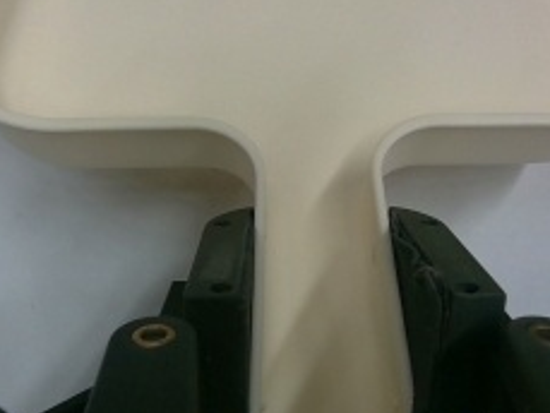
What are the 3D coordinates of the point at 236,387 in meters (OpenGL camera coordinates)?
(-0.006, -0.026, -0.074)

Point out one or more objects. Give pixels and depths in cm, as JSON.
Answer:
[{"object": "handle", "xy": [327, 308], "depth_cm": 9.8}]

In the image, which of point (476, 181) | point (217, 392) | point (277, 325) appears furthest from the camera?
point (476, 181)

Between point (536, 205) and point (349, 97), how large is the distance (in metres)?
0.07

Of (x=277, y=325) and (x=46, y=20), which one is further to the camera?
(x=46, y=20)

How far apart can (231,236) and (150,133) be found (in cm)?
2.6

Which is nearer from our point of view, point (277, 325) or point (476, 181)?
point (277, 325)

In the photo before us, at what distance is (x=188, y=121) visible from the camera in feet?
0.32

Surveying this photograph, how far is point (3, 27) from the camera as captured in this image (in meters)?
0.14

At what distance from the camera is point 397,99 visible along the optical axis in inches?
5.33

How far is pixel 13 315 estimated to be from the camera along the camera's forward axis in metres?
0.14

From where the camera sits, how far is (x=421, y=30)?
0.15 metres

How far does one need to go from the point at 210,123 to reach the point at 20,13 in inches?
3.42

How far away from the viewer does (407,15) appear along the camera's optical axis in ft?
0.50

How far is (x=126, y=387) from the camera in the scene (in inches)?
2.32

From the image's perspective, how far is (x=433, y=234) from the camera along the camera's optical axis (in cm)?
8.9

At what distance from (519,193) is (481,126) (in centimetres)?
6.7

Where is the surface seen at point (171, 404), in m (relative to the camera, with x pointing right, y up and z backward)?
(-0.011, -0.022, -0.057)
